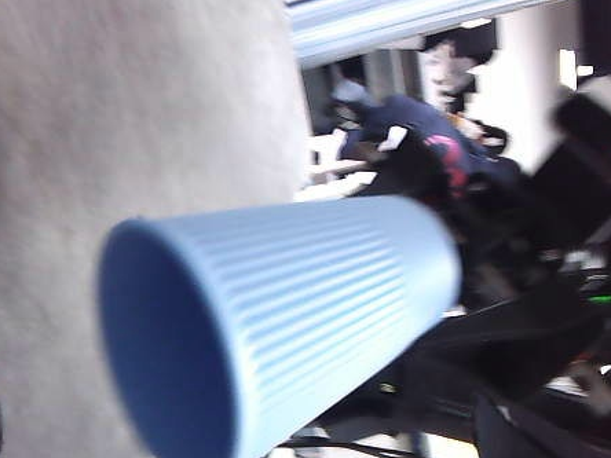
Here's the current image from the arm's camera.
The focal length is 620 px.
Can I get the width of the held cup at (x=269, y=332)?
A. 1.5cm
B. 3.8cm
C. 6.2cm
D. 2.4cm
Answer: C
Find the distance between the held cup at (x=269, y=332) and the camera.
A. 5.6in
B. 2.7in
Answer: A
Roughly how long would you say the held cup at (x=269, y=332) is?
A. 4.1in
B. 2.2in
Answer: A
